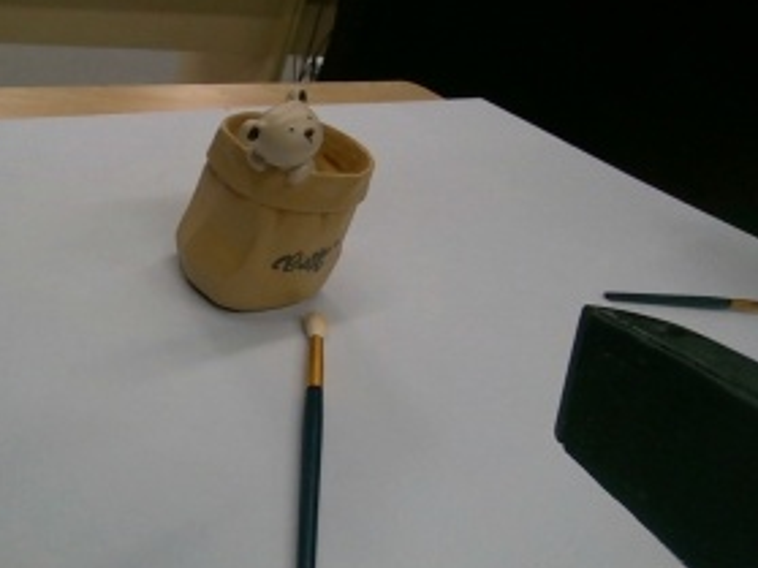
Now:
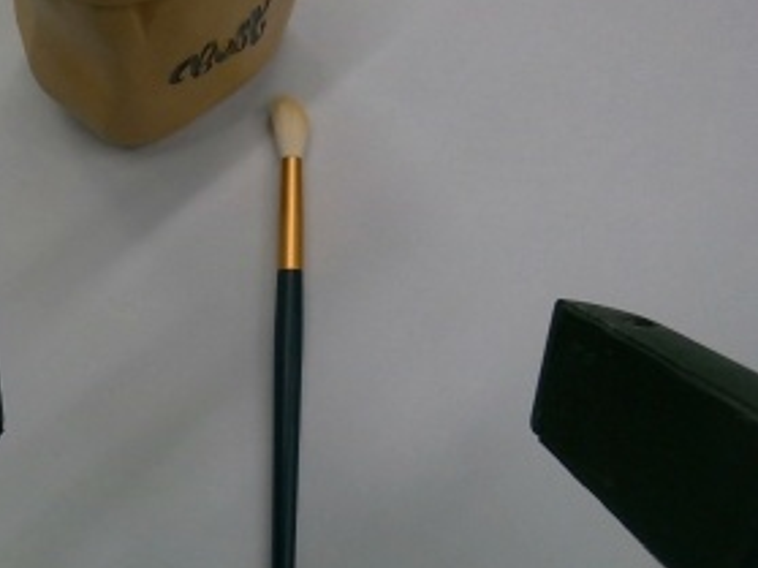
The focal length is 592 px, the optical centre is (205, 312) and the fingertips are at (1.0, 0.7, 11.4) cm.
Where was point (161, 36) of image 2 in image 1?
[281, 234]
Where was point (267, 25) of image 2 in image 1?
[324, 265]
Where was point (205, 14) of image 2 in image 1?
[304, 234]
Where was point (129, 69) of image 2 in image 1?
[256, 245]
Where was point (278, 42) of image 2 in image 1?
[321, 286]
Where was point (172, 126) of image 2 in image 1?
[256, 304]
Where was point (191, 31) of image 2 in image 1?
[295, 240]
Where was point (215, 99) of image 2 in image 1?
[280, 303]
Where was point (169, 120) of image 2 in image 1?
[259, 294]
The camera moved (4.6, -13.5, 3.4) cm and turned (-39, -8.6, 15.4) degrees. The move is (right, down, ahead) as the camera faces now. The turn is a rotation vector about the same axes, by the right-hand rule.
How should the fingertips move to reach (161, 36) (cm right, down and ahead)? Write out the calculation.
In image 1: (281, 234)
Lens distortion: small
Without the rotation = (281, 234) rotated by (39, 8.6, -15.4) degrees = (324, -371)
Disparity in y = -371 - 36 = -407 px
Pixels from centre = -371 - 312 = -683 px
Depth = (focal length × move down - pixels from centre × move ahead) / disparity = (592 × (-13.5) - (-683) × 3.4) / (-407) = (-7992 - (-2322.2)) / (-407) = -5669.8 / (-407) = 13.9 cm
Right of the camera = (x - centre x) × depth / focal length = (161 - 205) × 13.9 / 592 = -1.0 cm
Down from the camera = (y - centre y) × depth / focal length = (36 - 312) × 13.9 / 592 = -6.5 cm
From the fingertips = (right, down, depth) - fingertips = (-1.0, -6.5, 13.9) - (1.0, 0.7, 11.4) = (-2.0, -7.2, 2.5) cm
Between the fingers? no
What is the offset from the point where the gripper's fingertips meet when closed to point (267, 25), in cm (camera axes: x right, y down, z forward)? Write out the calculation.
In image 1: (324, 265)
Lens distortion: small
Without the rotation = (324, 265) rotated by (39, 8.6, -15.4) degrees = (396, -334)
Disparity in y = -334 - 25 = -359 px
Pixels from centre = -334 - 312 = -646 px
Depth = (focal length × move down - pixels from centre × move ahead) / disparity = (592 × (-13.5) - (-646) × 3.4) / (-359) = (-7992 - (-2196.4)) / (-359) = -5795.6 / (-359) = 16.1 cm
Right of the camera = (x - centre x) × depth / focal length = (267 - 205) × 16.1 / 592 = 1.7 cm
Down from the camera = (y - centre y) × depth / focal length = (25 - 312) × 16.1 / 592 = -7.8 cm
From the fingertips = (right, down, depth) - fingertips = (1.7, -7.8, 16.1) - (1.0, 0.7, 11.4) = (0.7, -8.5, 4.7) cm
Between the fingers? no
